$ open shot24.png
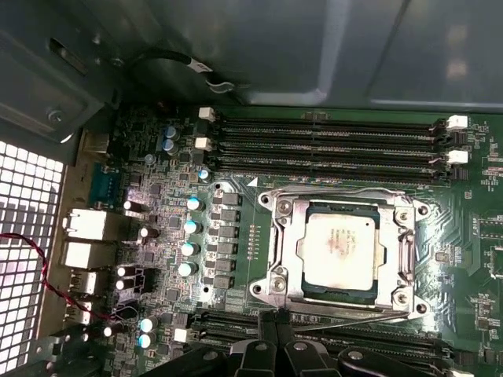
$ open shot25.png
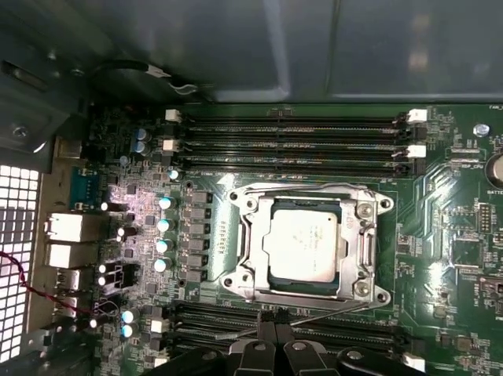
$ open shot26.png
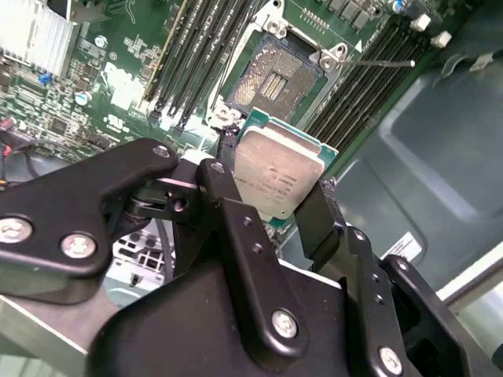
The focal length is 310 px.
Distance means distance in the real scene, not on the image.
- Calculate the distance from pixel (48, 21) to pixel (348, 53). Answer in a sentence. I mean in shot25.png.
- My estimate is 13.4 centimeters.
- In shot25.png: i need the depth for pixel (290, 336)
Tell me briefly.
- 12.6 centimeters.
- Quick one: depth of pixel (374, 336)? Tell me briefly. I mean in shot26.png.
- Somewhere near 7.3 centimeters.
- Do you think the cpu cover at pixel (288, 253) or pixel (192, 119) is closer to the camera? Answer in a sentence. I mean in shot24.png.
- The cpu cover at pixel (288, 253) is nearer the lens.
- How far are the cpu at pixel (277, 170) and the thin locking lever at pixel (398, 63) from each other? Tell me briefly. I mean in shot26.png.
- About 9.1 centimeters, straight-line.
